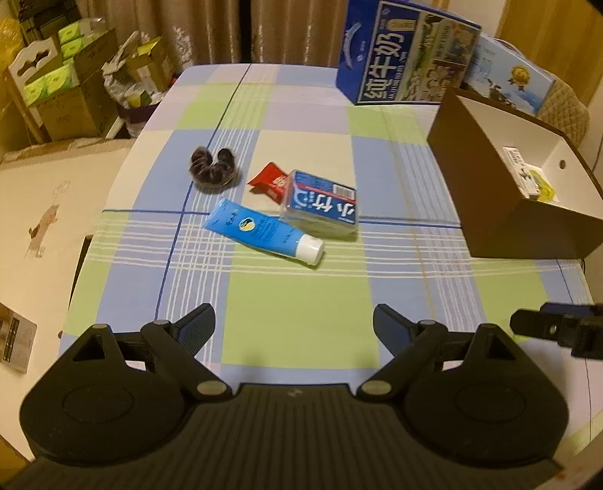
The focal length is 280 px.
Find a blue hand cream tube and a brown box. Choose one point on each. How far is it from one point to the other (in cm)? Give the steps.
Blue hand cream tube: at (262, 232), depth ~ 30.1 cm
Brown box: at (472, 128), depth ~ 30.0 cm
Offset in the image plane ~ 30.5 cm
Depth offset = 30.1 - 30.0 = 0.1 cm
Distance = sqrt(offset in the image plane**2 + depth offset**2) = sqrt(30.5**2 + 0.1**2) = 30.5 cm
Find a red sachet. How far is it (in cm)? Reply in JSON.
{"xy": [271, 181], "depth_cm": 33.2}
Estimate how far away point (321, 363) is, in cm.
23.9
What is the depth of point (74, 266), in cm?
54.9
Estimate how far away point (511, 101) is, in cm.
42.8
